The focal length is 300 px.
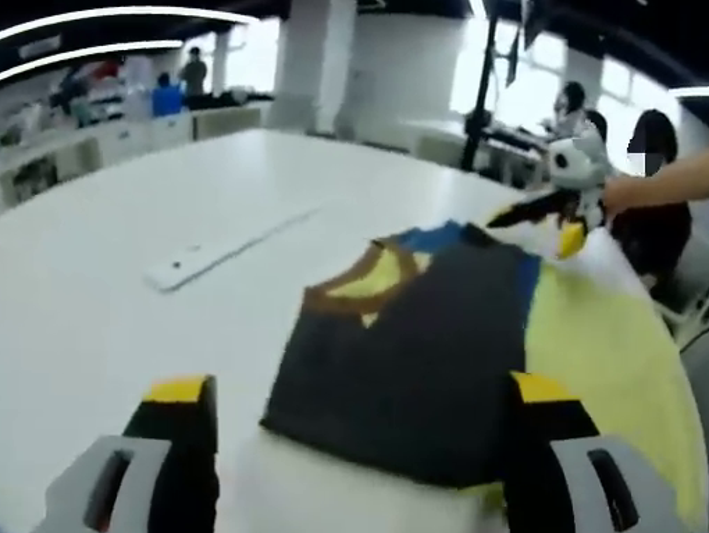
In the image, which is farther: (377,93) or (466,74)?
(377,93)

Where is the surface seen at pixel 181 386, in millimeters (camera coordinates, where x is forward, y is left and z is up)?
(91, 65, -46)

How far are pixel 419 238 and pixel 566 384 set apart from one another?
0.754ft

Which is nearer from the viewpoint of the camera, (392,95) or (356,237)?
(356,237)

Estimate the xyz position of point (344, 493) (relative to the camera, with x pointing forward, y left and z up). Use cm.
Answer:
(11.7, 0.6, -11.4)

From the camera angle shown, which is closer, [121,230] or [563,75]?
[121,230]

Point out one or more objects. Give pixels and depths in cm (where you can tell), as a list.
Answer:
- yellow template (610, 373)
- long white strip (231, 242): 30.0 cm
- white table (54, 331)

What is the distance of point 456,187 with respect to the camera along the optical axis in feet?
1.937

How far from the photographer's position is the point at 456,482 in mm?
119

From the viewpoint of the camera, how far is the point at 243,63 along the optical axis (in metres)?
4.022

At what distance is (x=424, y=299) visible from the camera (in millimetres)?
248

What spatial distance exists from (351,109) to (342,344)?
488.4 cm

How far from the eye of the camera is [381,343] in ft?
0.667

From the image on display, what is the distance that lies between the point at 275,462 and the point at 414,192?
480 millimetres

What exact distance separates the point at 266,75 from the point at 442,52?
9.357 ft

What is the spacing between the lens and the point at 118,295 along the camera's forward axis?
20.3 cm

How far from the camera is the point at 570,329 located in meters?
0.233

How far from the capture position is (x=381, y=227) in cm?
37.3
